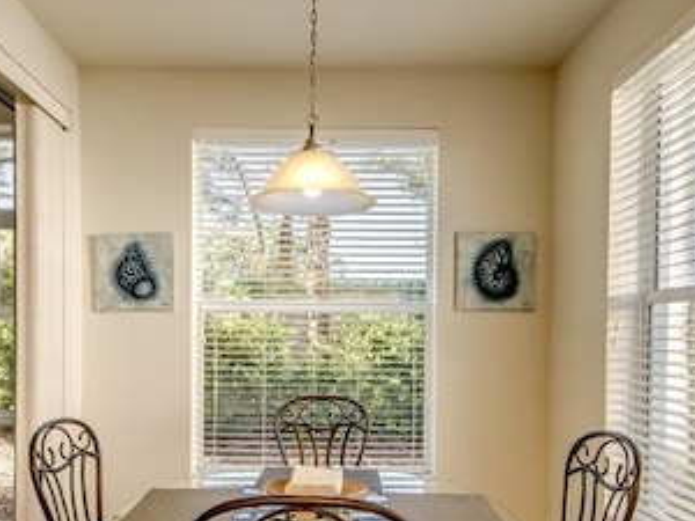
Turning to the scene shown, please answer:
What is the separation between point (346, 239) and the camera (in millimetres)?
3417

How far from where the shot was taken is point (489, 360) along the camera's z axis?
336cm

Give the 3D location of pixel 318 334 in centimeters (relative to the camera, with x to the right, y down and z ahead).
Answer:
(-16, 40, 336)

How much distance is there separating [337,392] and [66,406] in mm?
1359

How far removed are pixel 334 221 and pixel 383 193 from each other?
0.29 m

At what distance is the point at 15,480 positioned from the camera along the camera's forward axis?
8.73ft

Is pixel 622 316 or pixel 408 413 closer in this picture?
pixel 622 316

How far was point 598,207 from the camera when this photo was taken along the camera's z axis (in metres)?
2.92

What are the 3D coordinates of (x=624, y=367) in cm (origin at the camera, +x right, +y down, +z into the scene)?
(112, 45, 268)

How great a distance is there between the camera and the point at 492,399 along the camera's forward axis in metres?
3.34

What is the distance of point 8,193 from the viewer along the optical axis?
110 inches

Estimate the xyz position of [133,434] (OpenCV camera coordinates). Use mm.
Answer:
(-1122, 913, 3213)

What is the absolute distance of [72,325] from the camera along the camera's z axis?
316 cm

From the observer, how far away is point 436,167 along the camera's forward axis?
11.4 feet

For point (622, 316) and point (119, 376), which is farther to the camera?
point (119, 376)

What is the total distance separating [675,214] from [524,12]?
1121mm

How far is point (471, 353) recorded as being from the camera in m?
3.36

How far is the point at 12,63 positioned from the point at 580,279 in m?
2.62

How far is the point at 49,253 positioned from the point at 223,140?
1060 mm

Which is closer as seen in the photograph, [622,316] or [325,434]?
[622,316]

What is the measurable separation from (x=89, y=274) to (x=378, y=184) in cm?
159
